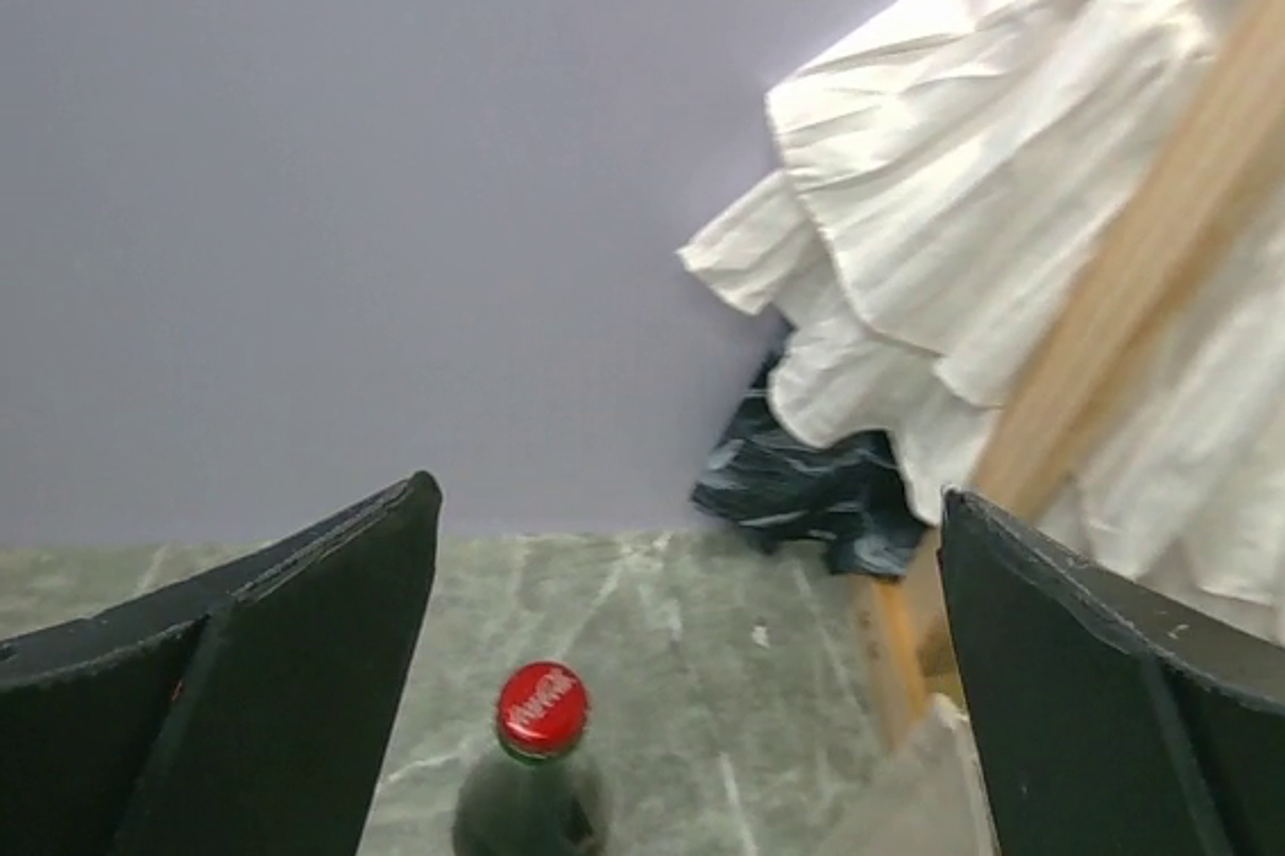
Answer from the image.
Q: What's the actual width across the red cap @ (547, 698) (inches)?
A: 1.0 inches
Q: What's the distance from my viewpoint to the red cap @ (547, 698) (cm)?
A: 26.2 centimetres
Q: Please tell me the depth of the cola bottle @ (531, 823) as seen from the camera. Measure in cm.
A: 29.9 centimetres
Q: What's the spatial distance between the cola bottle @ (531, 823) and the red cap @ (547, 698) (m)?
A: 0.068 metres
